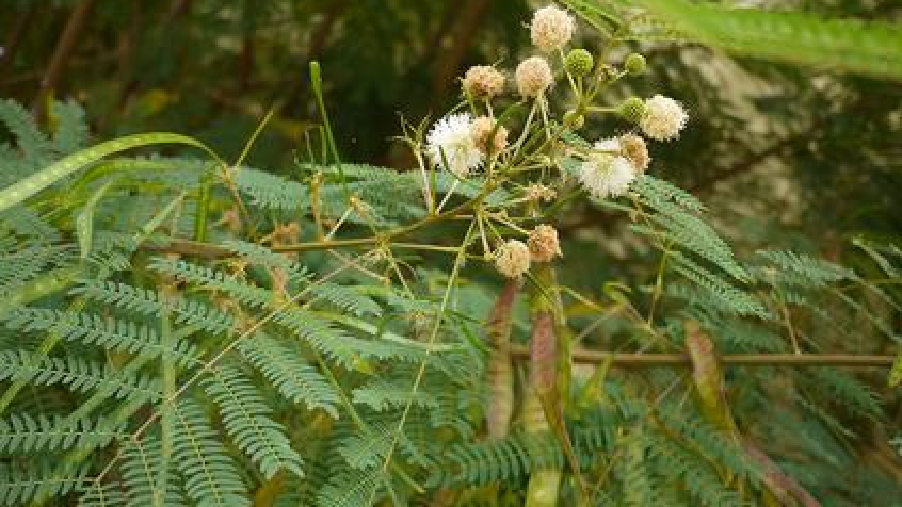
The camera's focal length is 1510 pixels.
[request] I'd like the distance from the camera to the spiky flower ball located at (x=455, y=145).
[reply] Its depth is about 0.688 metres.
[request] Give the 3D distance separating the spiky flower ball located at (x=455, y=145) and the green seed pod located at (x=56, y=175).
[reply] Looks like 0.177 metres.
[request] Estimate how far from the lens the green seed pod located at (x=56, y=175) is.
[reply] The green seed pod located at (x=56, y=175) sits about 0.653 metres away.
[request] How far does the point at (x=129, y=260) lie from the point of view of this shot?
[reply] Depth: 0.735 metres.
[request] Can you see whether the point at (x=879, y=52) or the point at (x=497, y=469) is farther from the camera?
[reply] The point at (x=497, y=469) sits farther back.
[request] I need to know: is the point at (x=672, y=339) over 0.52 metres from the camera?
[reply] Yes
